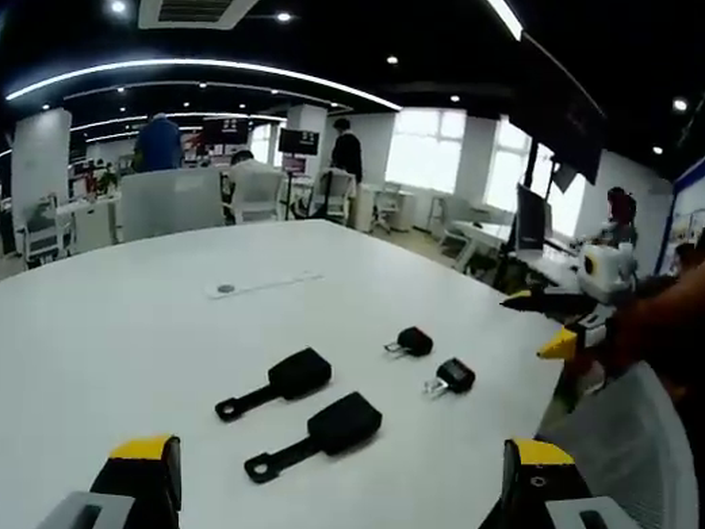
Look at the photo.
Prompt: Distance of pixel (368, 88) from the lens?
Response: ~4.595 meters

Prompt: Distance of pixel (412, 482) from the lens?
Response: ~0.225 meters

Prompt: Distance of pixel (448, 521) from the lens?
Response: ~0.179 meters

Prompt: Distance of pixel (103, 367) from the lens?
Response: ~0.283 meters

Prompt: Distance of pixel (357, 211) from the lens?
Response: ~3.931 meters

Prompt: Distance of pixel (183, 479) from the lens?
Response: ~0.181 meters

